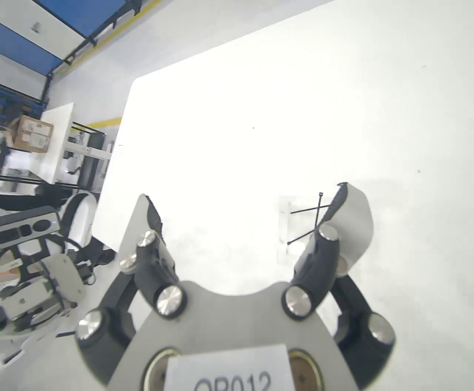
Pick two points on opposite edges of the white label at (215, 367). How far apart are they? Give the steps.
True size ≈ 3.4 cm
Edge pixels: (167, 367), (289, 367)
Size in pixels = 289 − 167 = 122 px
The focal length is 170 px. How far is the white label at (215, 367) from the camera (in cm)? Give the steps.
Distance from the camera = focal length × true size / size in pixels = 170 × 3.4 / 122 = 4.7 cm
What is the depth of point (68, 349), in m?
1.819
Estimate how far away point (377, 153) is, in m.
0.223
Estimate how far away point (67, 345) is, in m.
1.837
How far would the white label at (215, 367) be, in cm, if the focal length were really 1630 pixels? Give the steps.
Distance from the camera = focal length × true size / size in pixels = 1630 × 3.4 / 122 = 45.4 cm
